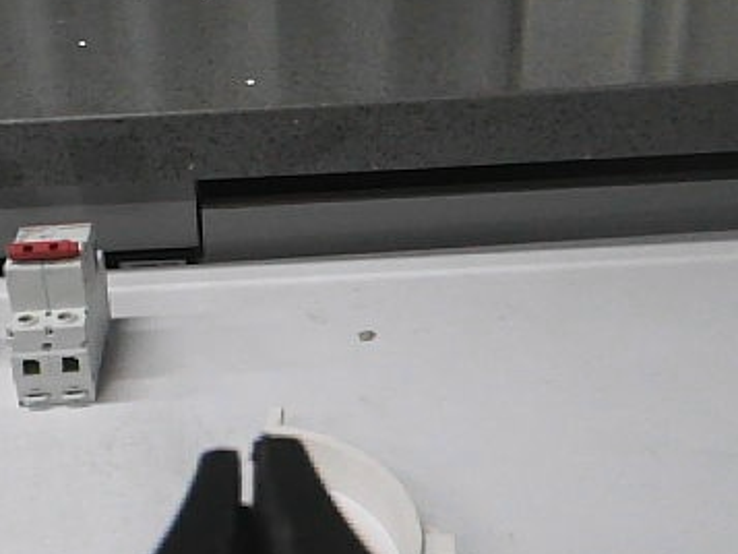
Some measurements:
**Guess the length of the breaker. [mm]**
80

